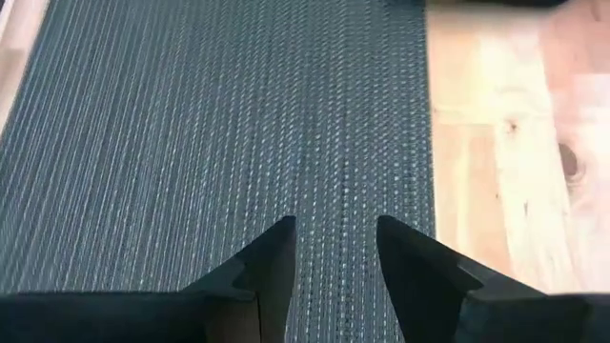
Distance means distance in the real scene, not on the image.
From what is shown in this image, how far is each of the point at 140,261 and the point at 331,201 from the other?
14.6cm

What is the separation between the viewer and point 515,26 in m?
0.25

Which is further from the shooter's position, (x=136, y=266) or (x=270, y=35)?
(x=270, y=35)

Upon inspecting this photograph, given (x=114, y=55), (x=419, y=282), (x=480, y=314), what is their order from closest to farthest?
(x=480, y=314), (x=419, y=282), (x=114, y=55)

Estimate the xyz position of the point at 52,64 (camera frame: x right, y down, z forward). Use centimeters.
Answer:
(-23.2, -10.0, 28.2)

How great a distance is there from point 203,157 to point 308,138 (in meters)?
0.08

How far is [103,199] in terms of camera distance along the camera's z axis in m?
0.24

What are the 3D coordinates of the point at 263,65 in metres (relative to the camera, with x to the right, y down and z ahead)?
(-0.035, -0.091, 0.260)

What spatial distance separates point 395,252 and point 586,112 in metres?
0.24

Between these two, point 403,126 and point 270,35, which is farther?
point 270,35

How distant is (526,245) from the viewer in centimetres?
20.4

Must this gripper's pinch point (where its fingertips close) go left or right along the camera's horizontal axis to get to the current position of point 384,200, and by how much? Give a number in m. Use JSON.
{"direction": "right", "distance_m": 0.046}

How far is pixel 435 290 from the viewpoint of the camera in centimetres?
6.8

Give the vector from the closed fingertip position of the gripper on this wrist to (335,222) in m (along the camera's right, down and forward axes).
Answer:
(0.010, 0.016, 0.110)

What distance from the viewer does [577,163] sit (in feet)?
0.71

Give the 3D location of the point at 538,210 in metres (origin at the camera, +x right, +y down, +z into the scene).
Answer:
(0.160, 0.025, 0.210)

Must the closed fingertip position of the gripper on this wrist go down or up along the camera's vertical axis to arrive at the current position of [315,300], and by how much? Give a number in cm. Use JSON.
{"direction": "down", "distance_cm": 6.6}

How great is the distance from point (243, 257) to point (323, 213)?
15.2 centimetres

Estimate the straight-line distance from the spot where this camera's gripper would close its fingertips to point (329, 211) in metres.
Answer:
0.11

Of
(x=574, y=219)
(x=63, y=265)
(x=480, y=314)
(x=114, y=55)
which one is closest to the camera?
(x=480, y=314)

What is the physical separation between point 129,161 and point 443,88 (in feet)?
0.84

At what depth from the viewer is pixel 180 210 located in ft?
0.76

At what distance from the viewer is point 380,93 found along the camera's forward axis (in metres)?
0.24

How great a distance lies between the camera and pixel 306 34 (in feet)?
0.87

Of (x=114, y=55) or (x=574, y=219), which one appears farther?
(x=114, y=55)

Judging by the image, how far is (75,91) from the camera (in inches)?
10.65

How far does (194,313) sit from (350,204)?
0.19 metres
